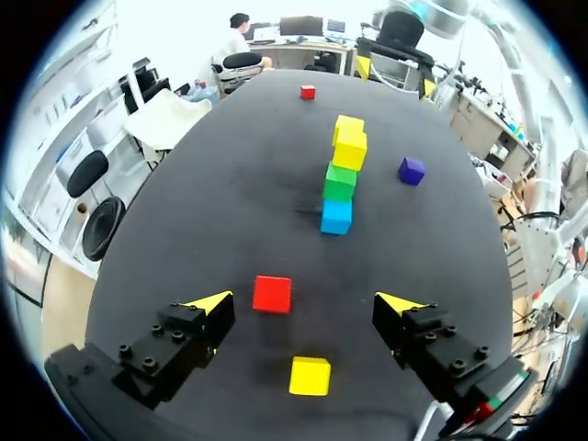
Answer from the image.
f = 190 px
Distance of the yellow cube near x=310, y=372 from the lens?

Around 0.119 m

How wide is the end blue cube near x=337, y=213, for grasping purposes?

Around 0.030 m

